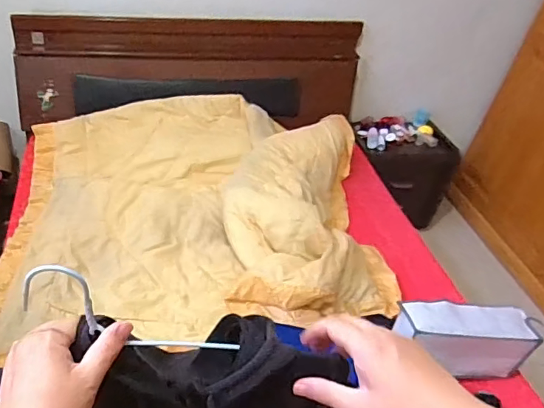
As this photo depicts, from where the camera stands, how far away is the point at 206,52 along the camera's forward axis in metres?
2.456

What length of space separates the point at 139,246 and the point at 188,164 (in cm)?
49.7

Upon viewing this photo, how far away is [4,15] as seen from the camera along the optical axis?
2300 mm

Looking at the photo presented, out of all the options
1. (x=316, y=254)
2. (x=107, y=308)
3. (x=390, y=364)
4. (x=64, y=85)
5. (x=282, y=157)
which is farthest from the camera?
(x=64, y=85)

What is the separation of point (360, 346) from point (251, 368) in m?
0.097

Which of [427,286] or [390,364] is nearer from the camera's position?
[390,364]

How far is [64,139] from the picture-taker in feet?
6.658

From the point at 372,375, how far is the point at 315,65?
221.1 centimetres

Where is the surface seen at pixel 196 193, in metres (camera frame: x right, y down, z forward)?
(-0.285, -0.036, 1.824)

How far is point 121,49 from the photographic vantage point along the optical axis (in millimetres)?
2334

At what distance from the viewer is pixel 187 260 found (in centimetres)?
163.6

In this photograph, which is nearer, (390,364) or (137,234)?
(390,364)

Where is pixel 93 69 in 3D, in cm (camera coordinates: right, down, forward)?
(-84.7, -63.3, 229.4)

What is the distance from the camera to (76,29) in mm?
2219

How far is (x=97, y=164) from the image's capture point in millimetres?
1950

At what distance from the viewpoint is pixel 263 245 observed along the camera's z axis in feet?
5.431

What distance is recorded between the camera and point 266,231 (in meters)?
1.671

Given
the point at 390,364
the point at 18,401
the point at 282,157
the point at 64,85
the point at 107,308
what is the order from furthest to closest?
the point at 64,85 → the point at 282,157 → the point at 107,308 → the point at 390,364 → the point at 18,401

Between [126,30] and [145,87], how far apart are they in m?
0.261

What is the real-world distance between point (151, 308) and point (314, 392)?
1064mm

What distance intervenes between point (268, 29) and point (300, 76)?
0.887 feet

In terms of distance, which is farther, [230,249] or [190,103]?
[190,103]

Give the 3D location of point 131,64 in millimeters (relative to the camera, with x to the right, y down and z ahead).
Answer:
(-682, -665, 2375)
